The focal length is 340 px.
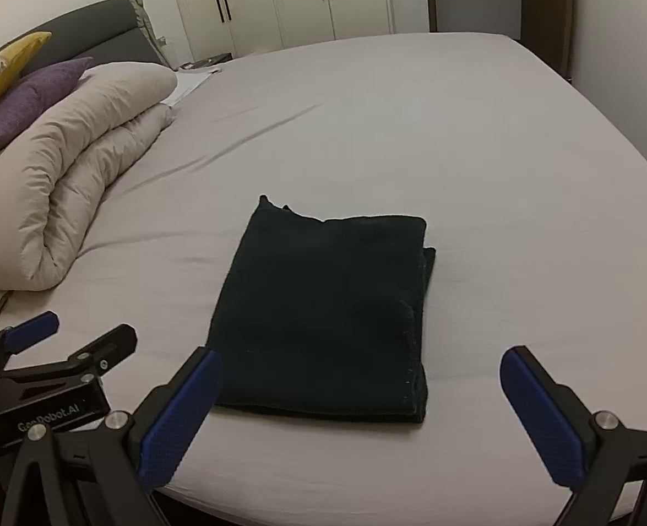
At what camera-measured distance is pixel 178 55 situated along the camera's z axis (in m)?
2.032

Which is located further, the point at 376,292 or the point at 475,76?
the point at 475,76

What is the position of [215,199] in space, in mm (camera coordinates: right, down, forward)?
(-202, -114, 595)

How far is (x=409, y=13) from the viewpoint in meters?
2.018

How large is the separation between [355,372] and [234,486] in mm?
167

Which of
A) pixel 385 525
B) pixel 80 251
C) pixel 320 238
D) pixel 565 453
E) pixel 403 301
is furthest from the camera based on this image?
pixel 80 251

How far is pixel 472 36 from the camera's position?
1178 mm

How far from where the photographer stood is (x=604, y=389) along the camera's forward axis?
23.2 centimetres

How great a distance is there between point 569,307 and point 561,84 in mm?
801

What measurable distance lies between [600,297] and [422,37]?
56.11 inches

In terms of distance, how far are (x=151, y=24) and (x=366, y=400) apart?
258.0 cm

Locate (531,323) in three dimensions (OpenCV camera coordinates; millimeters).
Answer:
(219, 68, 307)

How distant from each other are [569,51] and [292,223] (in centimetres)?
221.7

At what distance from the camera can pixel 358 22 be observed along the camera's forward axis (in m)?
1.898

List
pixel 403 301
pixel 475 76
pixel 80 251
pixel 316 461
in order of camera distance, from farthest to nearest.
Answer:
pixel 475 76 > pixel 80 251 > pixel 403 301 > pixel 316 461

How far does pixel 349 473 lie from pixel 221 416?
0.144 m

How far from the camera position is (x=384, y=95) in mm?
772

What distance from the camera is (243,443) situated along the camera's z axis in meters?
0.293

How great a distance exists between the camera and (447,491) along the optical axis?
0.224 meters

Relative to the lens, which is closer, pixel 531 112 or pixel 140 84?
pixel 531 112

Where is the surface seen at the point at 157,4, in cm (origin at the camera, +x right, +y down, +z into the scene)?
(-125.9, -179.6, 165.7)

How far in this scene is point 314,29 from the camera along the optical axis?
1974mm

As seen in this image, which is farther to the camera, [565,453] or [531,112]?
[531,112]
